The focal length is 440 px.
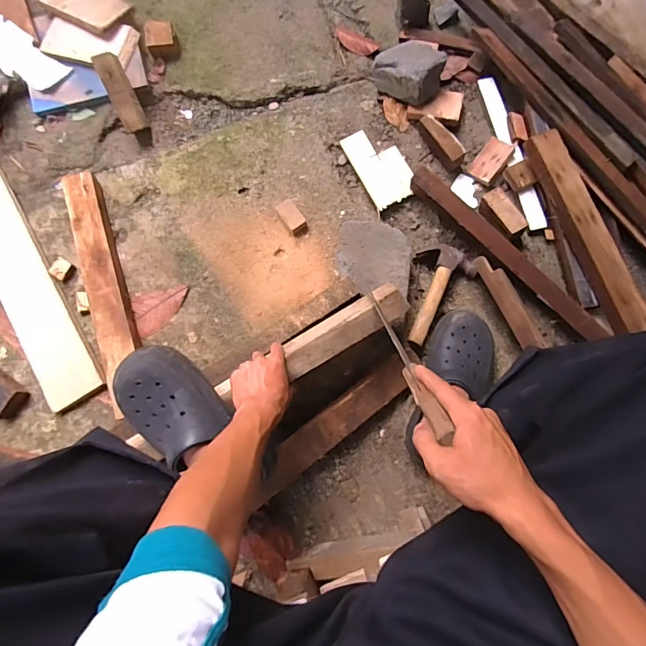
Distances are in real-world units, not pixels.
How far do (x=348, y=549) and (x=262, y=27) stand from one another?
108.6 cm

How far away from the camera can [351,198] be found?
89.7cm

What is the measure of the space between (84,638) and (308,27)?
3.683ft

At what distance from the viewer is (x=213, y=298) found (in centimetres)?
88.7

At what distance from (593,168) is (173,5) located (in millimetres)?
1026

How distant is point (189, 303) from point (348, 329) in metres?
0.370

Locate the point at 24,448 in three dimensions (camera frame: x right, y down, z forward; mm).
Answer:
(-539, 225, 868)

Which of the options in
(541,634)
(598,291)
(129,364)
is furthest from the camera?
(598,291)

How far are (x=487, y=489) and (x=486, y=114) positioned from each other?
0.803 meters

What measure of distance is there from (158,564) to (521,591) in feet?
1.014

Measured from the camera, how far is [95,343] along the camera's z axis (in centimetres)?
88.4

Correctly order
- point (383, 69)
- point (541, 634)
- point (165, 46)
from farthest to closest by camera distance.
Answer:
1. point (165, 46)
2. point (383, 69)
3. point (541, 634)

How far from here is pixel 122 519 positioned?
15.16 inches

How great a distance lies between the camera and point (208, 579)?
0.315m

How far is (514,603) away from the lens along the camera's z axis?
1.304 feet

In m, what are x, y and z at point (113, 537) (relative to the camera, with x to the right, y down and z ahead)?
(-0.156, 0.161, 0.360)

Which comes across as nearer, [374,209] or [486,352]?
[486,352]

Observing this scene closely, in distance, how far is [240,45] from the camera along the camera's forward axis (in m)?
0.986

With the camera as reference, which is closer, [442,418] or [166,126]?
[442,418]

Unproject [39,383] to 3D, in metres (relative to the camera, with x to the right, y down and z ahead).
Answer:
(-0.527, 0.110, 0.882)

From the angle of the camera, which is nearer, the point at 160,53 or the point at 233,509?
the point at 233,509

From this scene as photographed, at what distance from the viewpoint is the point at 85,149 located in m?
0.990

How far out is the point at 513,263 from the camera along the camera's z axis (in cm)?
78.1
